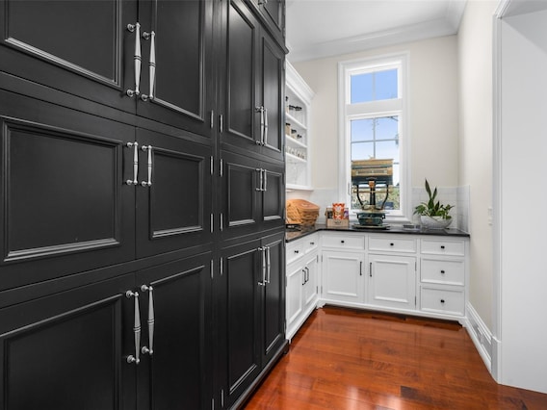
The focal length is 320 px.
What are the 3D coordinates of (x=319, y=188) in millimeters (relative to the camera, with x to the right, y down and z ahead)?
(602, -221, 4220)

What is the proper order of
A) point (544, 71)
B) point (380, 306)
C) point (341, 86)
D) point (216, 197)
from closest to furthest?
1. point (216, 197)
2. point (544, 71)
3. point (380, 306)
4. point (341, 86)

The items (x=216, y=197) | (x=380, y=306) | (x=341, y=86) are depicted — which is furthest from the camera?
(x=341, y=86)

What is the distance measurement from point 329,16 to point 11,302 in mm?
3667

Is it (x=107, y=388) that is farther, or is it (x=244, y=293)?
(x=244, y=293)

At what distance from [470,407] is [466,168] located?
2125 mm

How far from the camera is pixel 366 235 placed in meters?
3.38

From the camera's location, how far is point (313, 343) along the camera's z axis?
2.68 m

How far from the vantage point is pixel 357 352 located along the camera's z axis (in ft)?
8.23

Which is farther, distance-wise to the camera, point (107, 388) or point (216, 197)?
point (216, 197)

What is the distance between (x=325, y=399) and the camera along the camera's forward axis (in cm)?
193

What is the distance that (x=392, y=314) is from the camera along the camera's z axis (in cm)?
331

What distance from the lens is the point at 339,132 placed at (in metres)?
4.10

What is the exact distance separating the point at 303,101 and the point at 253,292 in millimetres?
2763

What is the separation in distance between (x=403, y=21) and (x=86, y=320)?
4.00 metres

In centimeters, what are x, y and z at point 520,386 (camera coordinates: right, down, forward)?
(158, 116, 204)

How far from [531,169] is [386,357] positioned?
64.3 inches

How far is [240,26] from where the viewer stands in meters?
1.78

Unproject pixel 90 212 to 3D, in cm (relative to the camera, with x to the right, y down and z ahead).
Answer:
(-53, 2, 95)

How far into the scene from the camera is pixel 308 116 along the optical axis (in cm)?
416

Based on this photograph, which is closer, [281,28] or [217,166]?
[217,166]

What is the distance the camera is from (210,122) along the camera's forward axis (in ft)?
4.94

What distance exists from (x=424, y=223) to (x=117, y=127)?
10.7 ft
